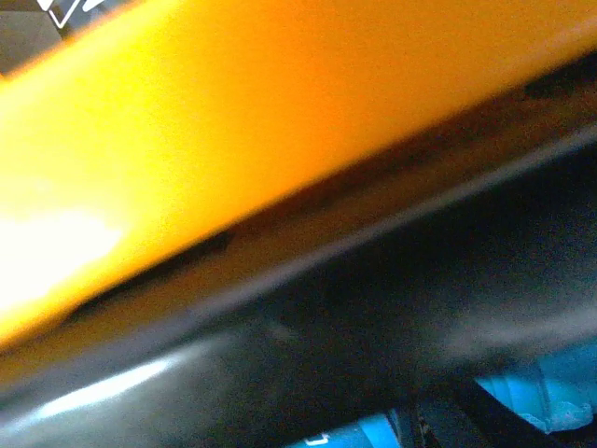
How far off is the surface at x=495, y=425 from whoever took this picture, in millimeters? Close to 52 millimeters.
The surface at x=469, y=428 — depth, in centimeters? It's 5.4 centimeters away.
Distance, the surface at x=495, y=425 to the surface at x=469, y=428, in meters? Roughly 0.004 meters in a straight line.
